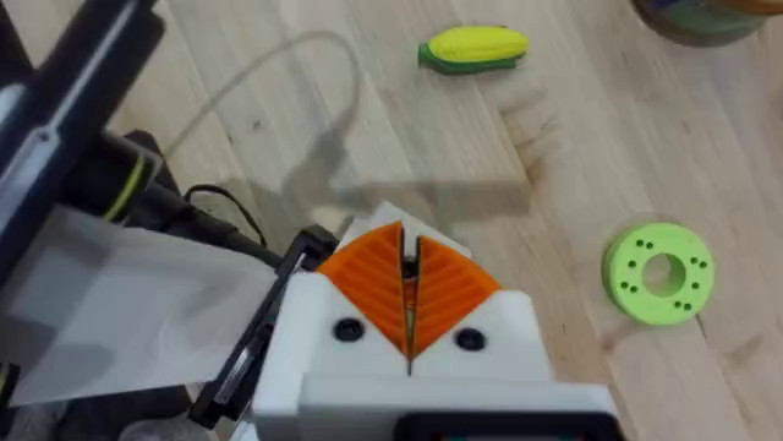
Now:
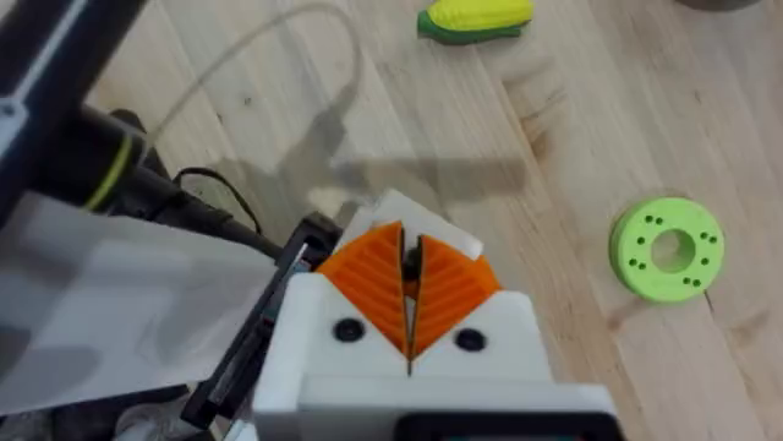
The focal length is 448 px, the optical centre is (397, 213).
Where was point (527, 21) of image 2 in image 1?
[522, 54]
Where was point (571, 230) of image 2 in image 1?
[565, 253]
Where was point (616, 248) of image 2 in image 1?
[608, 270]
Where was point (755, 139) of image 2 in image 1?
[743, 168]
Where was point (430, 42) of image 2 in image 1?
[429, 71]
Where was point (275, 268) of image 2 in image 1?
[276, 277]
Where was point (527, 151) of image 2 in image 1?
[522, 176]
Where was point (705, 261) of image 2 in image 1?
[695, 285]
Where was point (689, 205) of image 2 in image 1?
[679, 230]
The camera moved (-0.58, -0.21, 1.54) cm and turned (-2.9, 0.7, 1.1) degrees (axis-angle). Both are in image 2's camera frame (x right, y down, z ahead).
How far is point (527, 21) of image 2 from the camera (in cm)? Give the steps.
In image 1: (522, 54)
Lens distortion: small
With the camera's turn undone = (522, 54) rotated by (2.9, -0.7, -1.1) degrees = (515, 26)
Shift in x = 515 - 527 = -12 px
Pixels from centre = 515 - 397 = 118 px
Depth = (focal length × move right - pixels from centre × move ahead) / shift = (448 × (-0.58) - 118 × 1.54) / (-12) = (-259.84 - 181.72) / (-12) = -441.56 / (-12) = 36.8 cm
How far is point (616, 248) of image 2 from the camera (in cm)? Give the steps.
In image 1: (608, 270)
Lens distortion: small
With the camera's turn undone = (608, 270) rotated by (2.9, -0.7, -1.1) degrees = (601, 243)
Shift in x = 601 - 616 = -15 px
Pixels from centre = 601 - 397 = 204 px
Depth = (focal length × move right - pixels from centre × move ahead) / shift = (448 × (-0.58) - 204 × 1.54) / (-15) = (-259.84 - 314.16) / (-15) = -574 / (-15) = 38.3 cm
